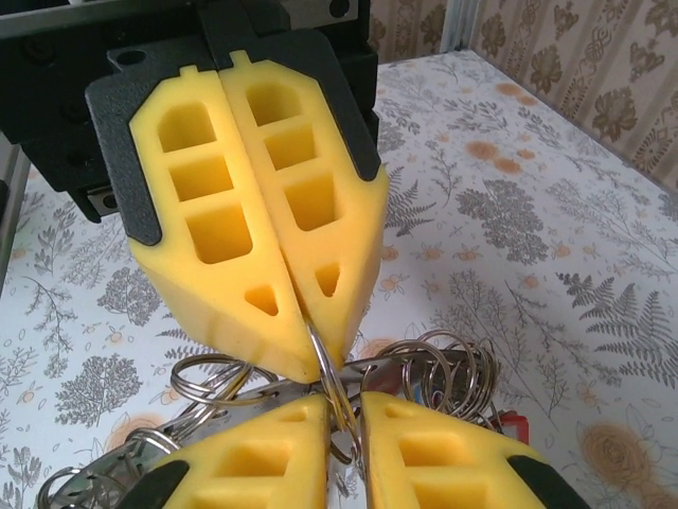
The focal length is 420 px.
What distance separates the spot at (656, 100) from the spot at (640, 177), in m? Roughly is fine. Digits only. 0.10
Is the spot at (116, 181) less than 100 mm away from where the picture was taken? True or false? true
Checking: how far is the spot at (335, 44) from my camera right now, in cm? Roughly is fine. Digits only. 13
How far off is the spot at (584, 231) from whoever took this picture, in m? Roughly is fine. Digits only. 0.43
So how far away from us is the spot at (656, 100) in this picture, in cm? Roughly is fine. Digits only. 50
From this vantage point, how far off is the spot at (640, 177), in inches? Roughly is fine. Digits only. 19
